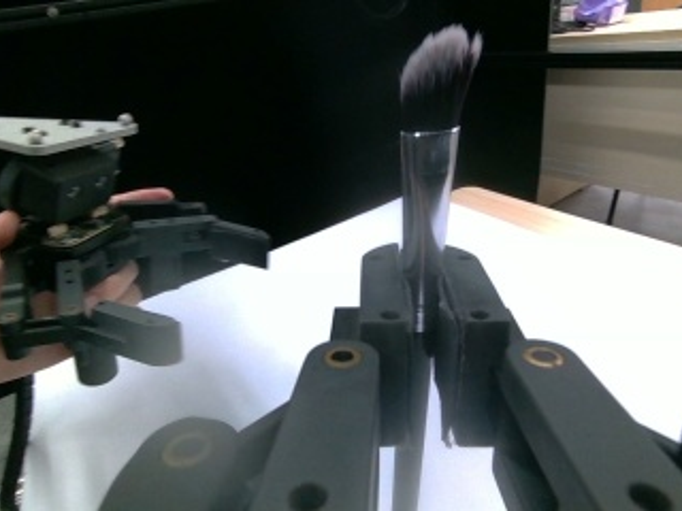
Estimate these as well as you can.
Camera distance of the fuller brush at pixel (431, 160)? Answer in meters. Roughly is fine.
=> Approximately 0.08m.
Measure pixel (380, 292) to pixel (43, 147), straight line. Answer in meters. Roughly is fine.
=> Approximately 0.21m.
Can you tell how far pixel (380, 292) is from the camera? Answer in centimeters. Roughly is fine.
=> Approximately 8cm.
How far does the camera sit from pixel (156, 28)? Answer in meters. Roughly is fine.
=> Approximately 1.09m.
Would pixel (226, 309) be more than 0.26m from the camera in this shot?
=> Yep.
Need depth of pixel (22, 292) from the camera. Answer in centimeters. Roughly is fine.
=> Approximately 22cm.
